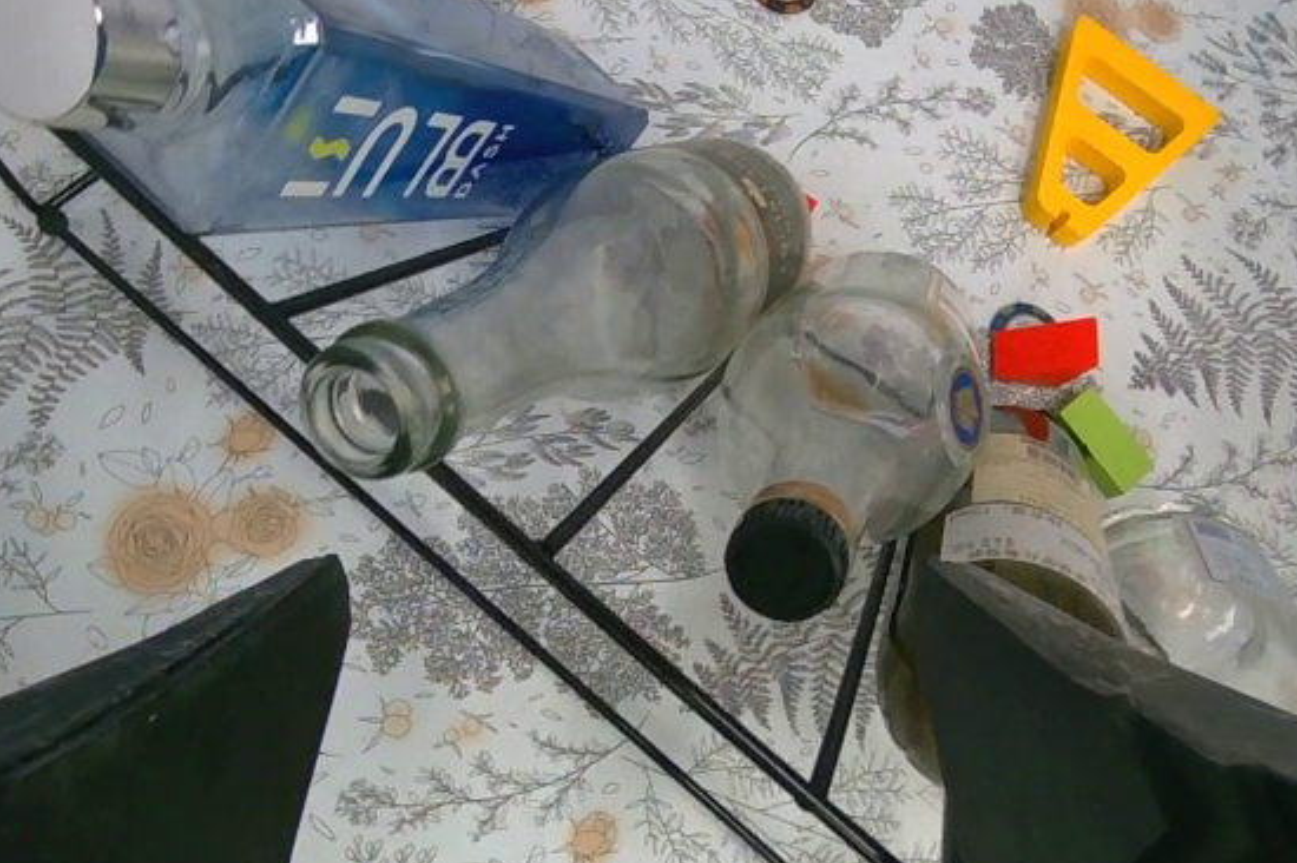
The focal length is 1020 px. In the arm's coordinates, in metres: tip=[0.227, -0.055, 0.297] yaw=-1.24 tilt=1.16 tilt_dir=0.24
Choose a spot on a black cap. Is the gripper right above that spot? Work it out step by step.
Black cap: pixel (786, 545)
Where the gripper would land: (499, 687)
Error right in the picture ~ 0.050 m
Error up in the picture ~ 0.021 m
Picture right, in the arm's axes = (cos(yaw), sin(yaw)) = (cos(-1.24), sin(-1.24)) = (0.325, -0.946)
Picture up, in the arm's axes = (-sin(yaw), cos(yaw)) = (0.946, 0.325)
Move = error right * picture right + error up * picture up = 0.050 * (0.325, -0.946) + 0.021 * (0.946, 0.325) = (0.036, -0.040) m
New position = tip + move = (0.227, -0.055) + (0.036, -0.040) = (0.263, -0.095) m
Length of the move = sqrt(0.036**2 + (-0.040)**2) = 0.054 m
Lined up (within 0.02 m)? 0.054 >= 0.02, so no
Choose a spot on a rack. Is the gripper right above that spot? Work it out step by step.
Rack: pixel (175, 234)
Where the gripper would land: (499, 687)
Error right in the picture ~ -0.092 m
Error up in the picture ~ 0.090 m
Picture right, in the arm's axes = (cos(yaw), sin(yaw)) = (cos(-1.24), sin(-1.24)) = (0.325, -0.946)
Picture up, in the arm's axes = (-sin(yaw), cos(yaw)) = (0.946, 0.325)
Move = error right * picture right + error up * picture up = -0.092 * (0.325, -0.946) + 0.090 * (0.946, 0.325) = (0.055, 0.116) m
New position = tip + move = (0.227, -0.055) + (0.055, 0.116) = (0.282, 0.061) m
Length of the move = sqrt(0.055**2 + 0.116**2) = 0.128 m
Lined up (within 0.02 m)? 0.128 >= 0.02, so no
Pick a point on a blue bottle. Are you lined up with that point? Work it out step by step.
Blue bottle: pixel (300, 86)
Where the gripper would land: (499, 687)
Error right in the picture ~ -0.063 m
Error up in the picture ~ 0.115 m
Picture right, in the arm's axes = (cos(yaw), sin(yaw)) = (cos(-1.24), sin(-1.24)) = (0.325, -0.946)
Picture up, in the arm's axes = (-sin(yaw), cos(yaw)) = (0.946, 0.325)
Move = error right * picture right + error up * picture up = -0.063 * (0.325, -0.946) + 0.115 * (0.946, 0.325) = (0.088, 0.097) m
New position = tip + move = (0.227, -0.055) + (0.088, 0.097) = (0.315, 0.042) m
Length of the move = sqrt(0.088**2 + 0.097**2) = 0.131 m
Lined up (within 0.02 m)? 0.131 >= 0.02, so no
